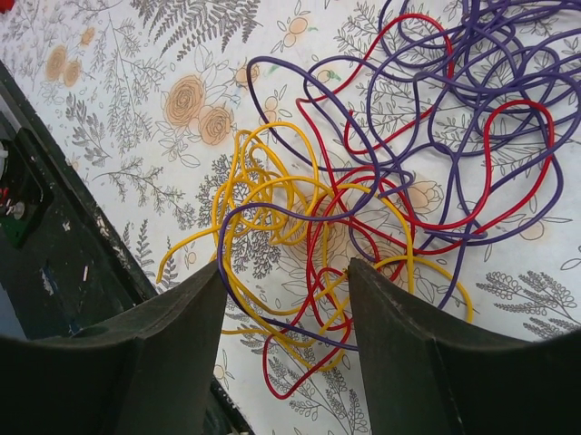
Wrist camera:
Quick check: how far is point column 500, row 232 from point column 503, row 239 in centimeters? -> About 0.8 cm
Find the real distance, not the image one, between point column 533, row 126 and point column 329, row 289. (Unit: centimeters) -> About 11.6 cm
Quick one: point column 329, row 289 or point column 500, row 232, which is farther out from the camera? -> Point column 329, row 289
What is the depth value of point column 291, row 281 in centimeters? -> About 19.6 cm
depth from camera for point column 467, row 288
(Unit: centimeters) -> About 15.3 cm
